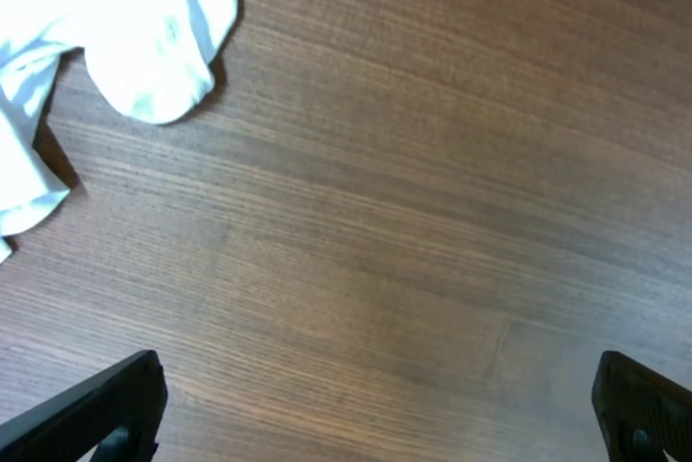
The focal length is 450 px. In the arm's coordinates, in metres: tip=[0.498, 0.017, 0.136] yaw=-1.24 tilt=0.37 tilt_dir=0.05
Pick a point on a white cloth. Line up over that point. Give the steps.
White cloth: pixel (150, 17)
Spot straight below the gripper: (352, 252)
Error right in the image ≈ -0.093 m
Error up in the image ≈ 0.113 m
Image right, in the arm's axes = (cos(yaw), sin(yaw)) = (cos(-1.24), sin(-1.24)) = (0.325, -0.946)
Image up, in the arm's axes = (-sin(yaw), cos(yaw)) = (0.946, 0.325)
Move = error right × image right + error up × image up = -0.093 × (0.325, -0.946) + 0.113 × (0.946, 0.325) = (0.077, 0.125) m
New position = tip + move = (0.498, 0.017) + (0.077, 0.125) = (0.575, 0.142) m
Length of the move = √(0.077² + 0.125²) = 0.147 m
Lined up before the move (within 0.02 m)? 0.147 ≥ 0.02, so no
